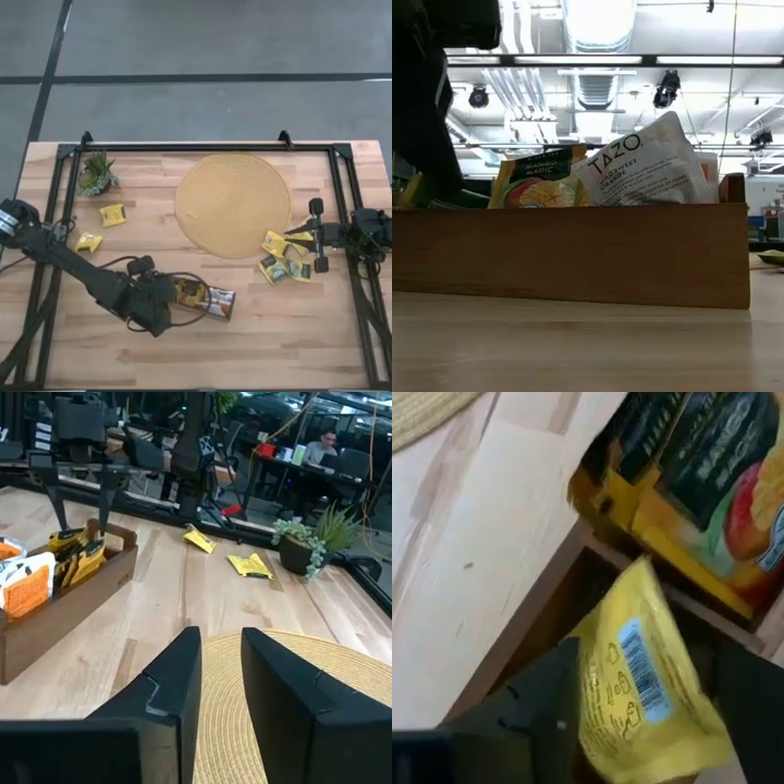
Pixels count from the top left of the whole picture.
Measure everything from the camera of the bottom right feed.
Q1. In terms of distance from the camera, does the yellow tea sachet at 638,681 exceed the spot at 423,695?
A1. no

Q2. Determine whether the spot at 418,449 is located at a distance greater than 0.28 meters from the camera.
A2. no

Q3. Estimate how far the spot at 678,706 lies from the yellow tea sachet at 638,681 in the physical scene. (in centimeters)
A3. 1.3 centimeters

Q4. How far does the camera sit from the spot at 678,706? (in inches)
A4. 3.9 inches

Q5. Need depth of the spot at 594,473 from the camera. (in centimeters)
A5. 10.2 centimeters

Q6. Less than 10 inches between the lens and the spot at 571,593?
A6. yes

